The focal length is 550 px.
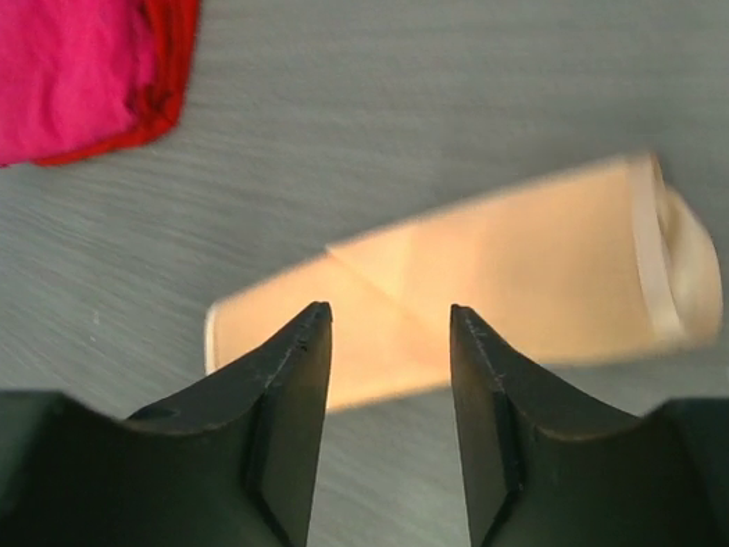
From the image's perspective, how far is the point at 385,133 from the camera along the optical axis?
29.6cm

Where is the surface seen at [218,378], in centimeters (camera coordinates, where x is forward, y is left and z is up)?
(9.4, 2.5, -1.8)

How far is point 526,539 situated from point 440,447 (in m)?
0.20

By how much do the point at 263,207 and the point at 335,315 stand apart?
0.337 ft

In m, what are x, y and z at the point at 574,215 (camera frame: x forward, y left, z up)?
(0.199, -0.079, 0.022)

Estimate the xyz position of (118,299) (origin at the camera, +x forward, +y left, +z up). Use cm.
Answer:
(43.8, 19.2, -2.0)

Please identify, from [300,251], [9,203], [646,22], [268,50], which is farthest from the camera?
[9,203]

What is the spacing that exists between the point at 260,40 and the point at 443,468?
0.29m

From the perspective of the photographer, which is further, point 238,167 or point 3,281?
point 3,281

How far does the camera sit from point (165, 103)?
402mm

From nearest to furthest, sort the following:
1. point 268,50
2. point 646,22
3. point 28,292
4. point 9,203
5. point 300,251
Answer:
1. point 646,22
2. point 300,251
3. point 268,50
4. point 28,292
5. point 9,203

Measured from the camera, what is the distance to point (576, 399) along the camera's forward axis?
0.08 m

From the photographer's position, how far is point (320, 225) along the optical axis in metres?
0.32

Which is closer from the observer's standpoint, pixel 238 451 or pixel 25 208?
pixel 238 451

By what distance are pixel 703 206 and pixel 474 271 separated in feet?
0.31

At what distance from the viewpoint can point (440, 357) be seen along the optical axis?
248 mm

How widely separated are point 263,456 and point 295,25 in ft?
1.05

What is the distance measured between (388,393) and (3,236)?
49.1cm

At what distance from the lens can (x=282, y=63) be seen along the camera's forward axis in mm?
345

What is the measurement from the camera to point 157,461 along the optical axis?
0.05 meters

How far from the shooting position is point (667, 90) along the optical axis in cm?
21.3

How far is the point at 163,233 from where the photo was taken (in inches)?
16.11

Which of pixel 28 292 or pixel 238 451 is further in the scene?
pixel 28 292
